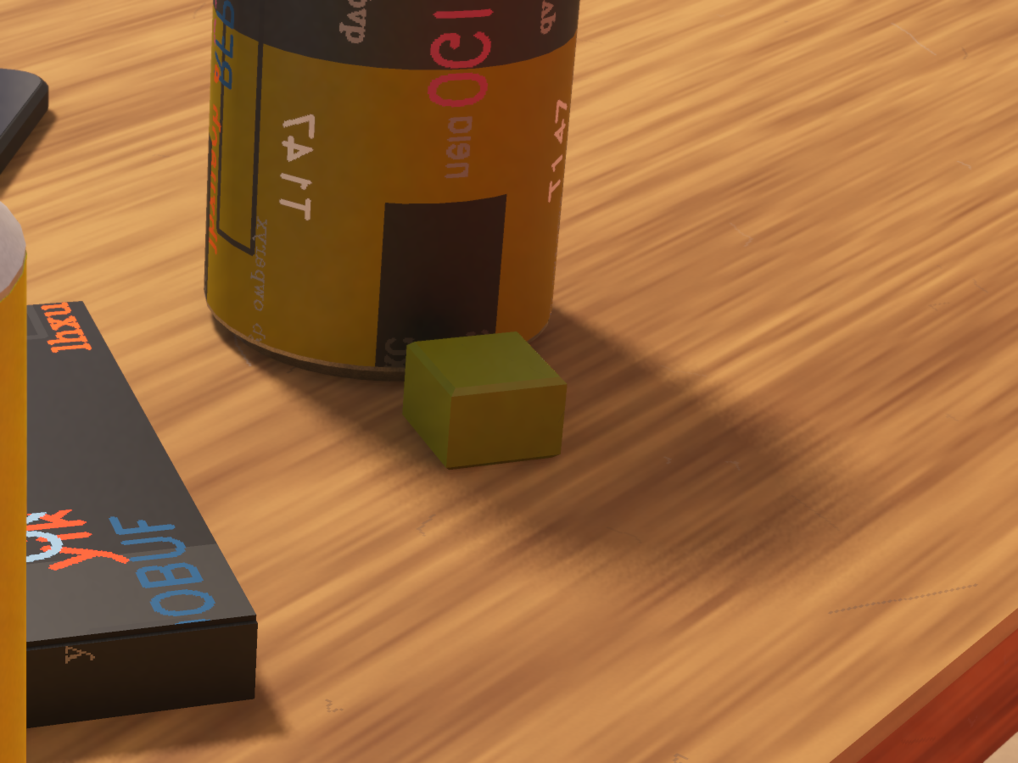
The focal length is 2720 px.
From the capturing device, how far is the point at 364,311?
1.775 ft

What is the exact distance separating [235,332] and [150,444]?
0.076m

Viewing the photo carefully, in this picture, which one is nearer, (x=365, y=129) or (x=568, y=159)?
(x=365, y=129)

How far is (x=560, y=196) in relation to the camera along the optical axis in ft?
1.849

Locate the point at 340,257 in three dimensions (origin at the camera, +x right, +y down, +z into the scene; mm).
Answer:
(-33, -25, 537)

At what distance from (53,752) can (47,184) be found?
241 millimetres

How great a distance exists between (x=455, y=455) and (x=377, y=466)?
0.050 ft

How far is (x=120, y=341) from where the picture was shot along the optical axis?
56.0 centimetres

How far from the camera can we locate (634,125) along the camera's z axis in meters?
0.704

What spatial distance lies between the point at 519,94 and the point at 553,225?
0.038m

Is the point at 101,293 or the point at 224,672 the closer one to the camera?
the point at 224,672

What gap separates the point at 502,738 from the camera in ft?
1.426

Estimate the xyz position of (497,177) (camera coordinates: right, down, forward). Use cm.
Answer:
(-0.2, -4.0, 53.7)

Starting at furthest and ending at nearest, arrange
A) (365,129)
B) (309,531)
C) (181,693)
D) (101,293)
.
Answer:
(101,293) → (365,129) → (309,531) → (181,693)

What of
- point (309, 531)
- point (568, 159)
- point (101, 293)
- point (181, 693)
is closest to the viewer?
point (181, 693)

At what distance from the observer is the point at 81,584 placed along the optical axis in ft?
1.439

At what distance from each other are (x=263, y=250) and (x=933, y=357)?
14.8 cm

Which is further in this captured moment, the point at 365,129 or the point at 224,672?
the point at 365,129

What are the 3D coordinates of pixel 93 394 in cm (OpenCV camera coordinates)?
(-7.7, 0.2, 50.2)

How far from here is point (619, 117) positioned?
70.9cm

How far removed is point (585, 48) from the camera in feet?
2.490

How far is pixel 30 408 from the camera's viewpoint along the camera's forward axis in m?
0.495

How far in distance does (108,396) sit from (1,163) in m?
0.150
